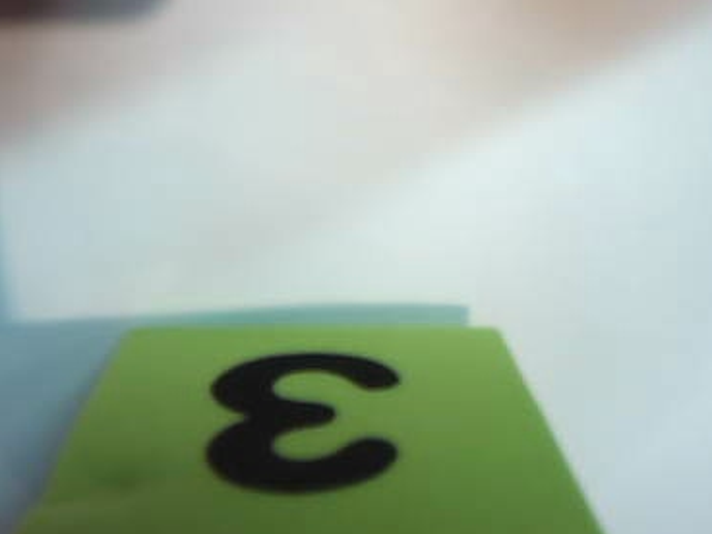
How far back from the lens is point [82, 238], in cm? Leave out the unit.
11.3
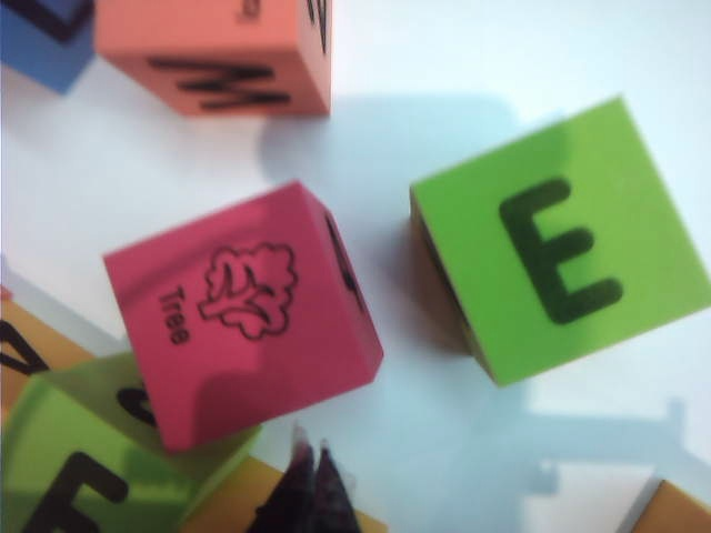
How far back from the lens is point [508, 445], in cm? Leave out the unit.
15.8
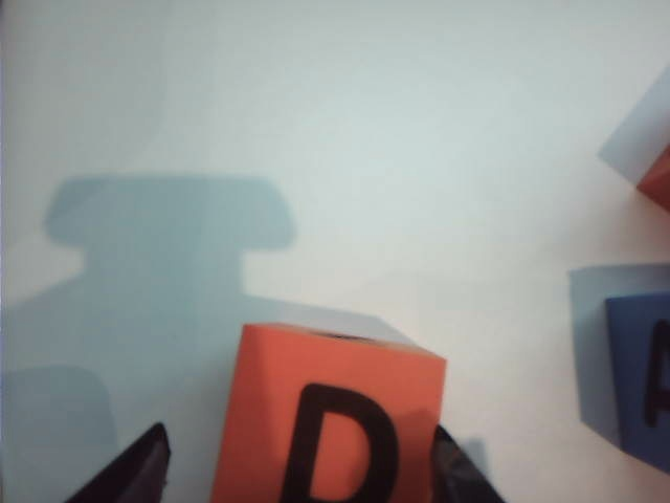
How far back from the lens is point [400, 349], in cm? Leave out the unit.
11.6
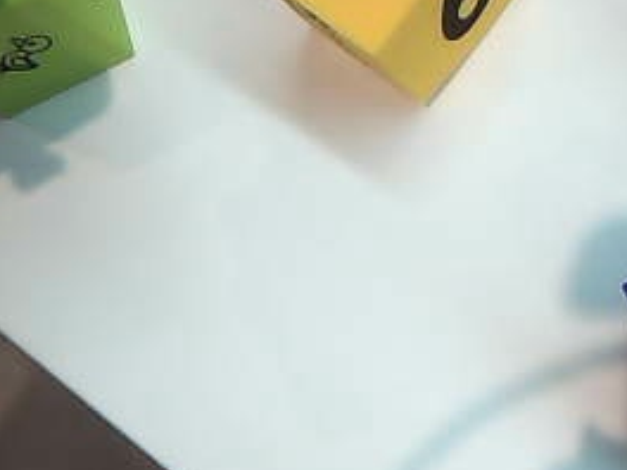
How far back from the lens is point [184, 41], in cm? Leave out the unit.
35.8
